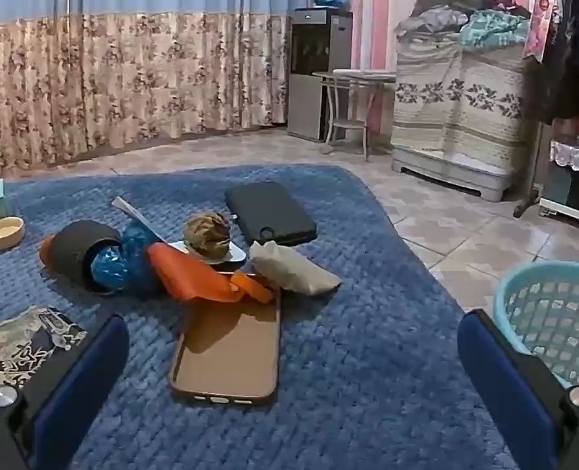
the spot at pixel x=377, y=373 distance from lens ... 0.9 feet
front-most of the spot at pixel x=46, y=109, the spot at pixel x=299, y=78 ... the spot at pixel x=46, y=109
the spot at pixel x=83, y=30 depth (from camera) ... 6.6 feet
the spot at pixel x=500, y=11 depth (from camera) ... 5.8 feet
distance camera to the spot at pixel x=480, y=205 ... 6.3 feet
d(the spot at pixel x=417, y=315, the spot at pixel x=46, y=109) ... 8.2 feet
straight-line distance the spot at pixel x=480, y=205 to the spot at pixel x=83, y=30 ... 8.4 feet
